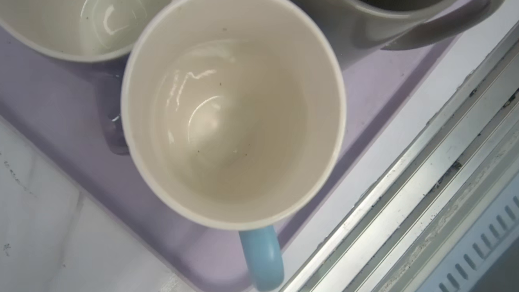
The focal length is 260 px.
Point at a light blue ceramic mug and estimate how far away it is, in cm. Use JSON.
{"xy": [243, 42], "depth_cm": 11.7}
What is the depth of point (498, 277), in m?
0.236
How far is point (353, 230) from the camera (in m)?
0.219
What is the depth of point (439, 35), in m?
0.144
